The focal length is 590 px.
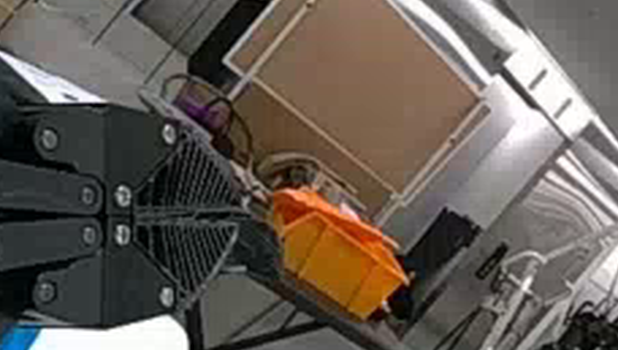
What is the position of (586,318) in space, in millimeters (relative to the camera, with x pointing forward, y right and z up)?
(2701, 1374, -715)

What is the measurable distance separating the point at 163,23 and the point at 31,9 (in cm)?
312.8

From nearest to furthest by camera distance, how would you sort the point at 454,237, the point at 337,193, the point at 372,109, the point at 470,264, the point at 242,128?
1. the point at 337,193
2. the point at 242,128
3. the point at 372,109
4. the point at 470,264
5. the point at 454,237

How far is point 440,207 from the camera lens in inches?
221.38

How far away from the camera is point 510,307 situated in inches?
132.72

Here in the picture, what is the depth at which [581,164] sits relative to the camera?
4744 millimetres

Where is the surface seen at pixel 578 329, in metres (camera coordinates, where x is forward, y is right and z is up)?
(2.700, 1.331, -0.768)

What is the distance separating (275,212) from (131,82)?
213.5cm

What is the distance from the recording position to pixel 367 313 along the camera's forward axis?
1.482m

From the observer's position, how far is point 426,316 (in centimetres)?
469.5

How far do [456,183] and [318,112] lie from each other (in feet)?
7.936

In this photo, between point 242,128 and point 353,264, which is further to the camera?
point 242,128

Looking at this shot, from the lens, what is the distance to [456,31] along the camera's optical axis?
4188 mm

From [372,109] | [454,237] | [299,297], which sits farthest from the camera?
[454,237]

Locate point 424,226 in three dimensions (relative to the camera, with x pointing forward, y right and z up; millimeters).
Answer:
(5634, 1123, -501)

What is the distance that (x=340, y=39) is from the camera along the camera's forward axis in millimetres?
3511

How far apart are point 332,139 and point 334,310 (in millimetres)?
2342

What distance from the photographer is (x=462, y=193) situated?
220.41 inches

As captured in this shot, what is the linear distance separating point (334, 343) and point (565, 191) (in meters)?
2.441

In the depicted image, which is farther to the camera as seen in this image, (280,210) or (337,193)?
(337,193)

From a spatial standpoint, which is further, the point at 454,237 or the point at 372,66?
the point at 454,237

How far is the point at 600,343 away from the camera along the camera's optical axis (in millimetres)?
2655

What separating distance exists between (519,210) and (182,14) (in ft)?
12.661
